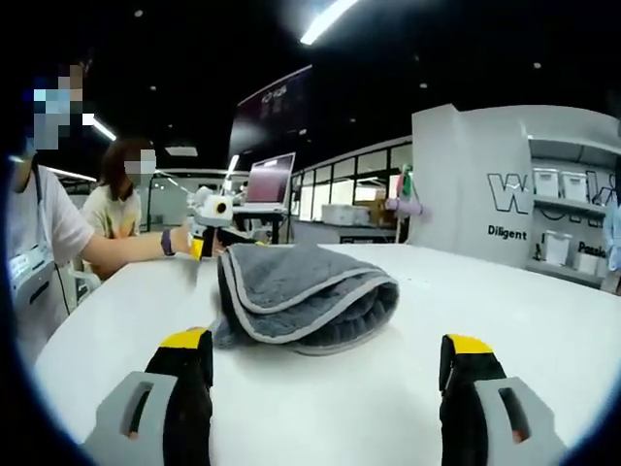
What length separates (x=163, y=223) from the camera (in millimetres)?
4856

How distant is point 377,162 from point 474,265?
3.996 metres

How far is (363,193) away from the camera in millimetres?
4529

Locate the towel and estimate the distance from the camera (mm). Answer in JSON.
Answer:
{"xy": [307, 296], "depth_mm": 162}

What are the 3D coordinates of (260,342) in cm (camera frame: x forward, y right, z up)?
(17.2, -6.0, -9.4)

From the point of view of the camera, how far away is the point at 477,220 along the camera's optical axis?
6.440 ft

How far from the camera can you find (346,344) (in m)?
0.173

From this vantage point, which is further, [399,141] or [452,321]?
[399,141]

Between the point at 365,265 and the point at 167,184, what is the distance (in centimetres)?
702.9

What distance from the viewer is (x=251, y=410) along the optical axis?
9.2 cm

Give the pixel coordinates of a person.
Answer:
(37, 240)

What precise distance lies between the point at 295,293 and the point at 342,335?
0.061m

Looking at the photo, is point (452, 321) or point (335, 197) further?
point (335, 197)

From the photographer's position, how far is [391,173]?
150.82 inches

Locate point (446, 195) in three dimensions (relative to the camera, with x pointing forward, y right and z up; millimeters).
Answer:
(2198, 1544, 593)

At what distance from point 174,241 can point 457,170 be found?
278.1 centimetres

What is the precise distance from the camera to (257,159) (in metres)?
0.989

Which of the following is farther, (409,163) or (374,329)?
(409,163)

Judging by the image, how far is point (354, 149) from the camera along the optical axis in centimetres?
454.2
